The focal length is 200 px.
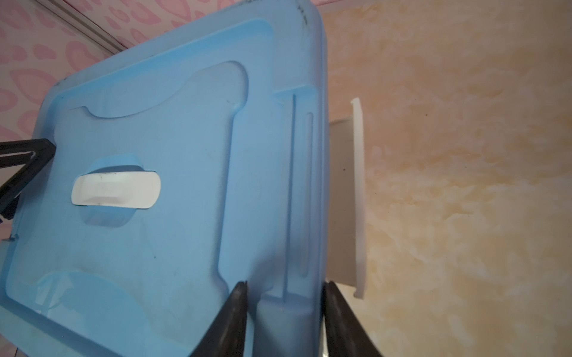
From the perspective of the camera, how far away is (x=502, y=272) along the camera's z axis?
0.619 feet

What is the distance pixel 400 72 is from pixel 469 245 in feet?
0.667

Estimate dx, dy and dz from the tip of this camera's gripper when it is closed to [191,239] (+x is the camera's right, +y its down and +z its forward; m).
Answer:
(-0.051, -0.019, 0.018)

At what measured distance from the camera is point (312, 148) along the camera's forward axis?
0.091 meters

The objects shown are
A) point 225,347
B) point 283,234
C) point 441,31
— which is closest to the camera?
point 225,347

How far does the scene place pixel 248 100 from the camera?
0.378 ft

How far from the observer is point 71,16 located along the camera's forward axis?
18.73 inches

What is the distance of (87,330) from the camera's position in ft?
0.436

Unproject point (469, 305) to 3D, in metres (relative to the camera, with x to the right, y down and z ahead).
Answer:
(0.179, 0.114, 0.193)

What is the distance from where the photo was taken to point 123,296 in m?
0.125

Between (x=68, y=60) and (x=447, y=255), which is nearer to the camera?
(x=447, y=255)

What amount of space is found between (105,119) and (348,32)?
32.5 centimetres

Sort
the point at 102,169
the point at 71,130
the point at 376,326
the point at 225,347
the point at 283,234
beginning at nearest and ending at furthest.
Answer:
the point at 225,347, the point at 283,234, the point at 102,169, the point at 71,130, the point at 376,326

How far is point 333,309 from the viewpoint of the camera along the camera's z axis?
0.247 feet

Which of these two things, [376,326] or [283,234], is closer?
[283,234]

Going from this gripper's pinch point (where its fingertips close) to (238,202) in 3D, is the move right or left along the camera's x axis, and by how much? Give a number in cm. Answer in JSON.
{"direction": "left", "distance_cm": 2.3}

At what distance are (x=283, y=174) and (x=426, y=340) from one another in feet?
0.785

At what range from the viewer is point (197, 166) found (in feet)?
0.398

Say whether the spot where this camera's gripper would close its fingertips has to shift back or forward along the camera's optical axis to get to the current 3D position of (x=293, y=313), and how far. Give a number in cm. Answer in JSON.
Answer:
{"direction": "back", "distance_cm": 1.9}

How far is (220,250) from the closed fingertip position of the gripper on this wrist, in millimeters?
37

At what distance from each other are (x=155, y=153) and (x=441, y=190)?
274 mm

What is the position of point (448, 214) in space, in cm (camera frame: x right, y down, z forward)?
(17.4, 3.6, 21.2)

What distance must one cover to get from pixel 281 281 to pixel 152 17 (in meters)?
0.610

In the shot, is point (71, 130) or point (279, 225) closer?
point (279, 225)

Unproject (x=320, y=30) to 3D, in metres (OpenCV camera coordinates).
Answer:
(0.019, -0.073, 0.105)

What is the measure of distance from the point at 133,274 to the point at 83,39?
70.2cm

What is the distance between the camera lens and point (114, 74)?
0.573 ft
